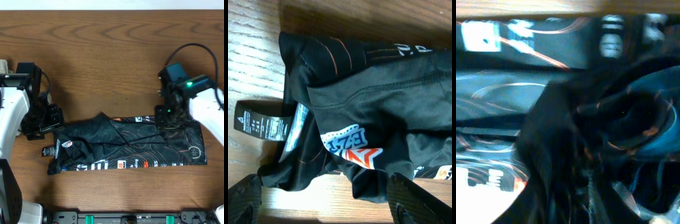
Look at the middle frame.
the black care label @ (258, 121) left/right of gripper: left
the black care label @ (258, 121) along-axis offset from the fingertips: 3 inches
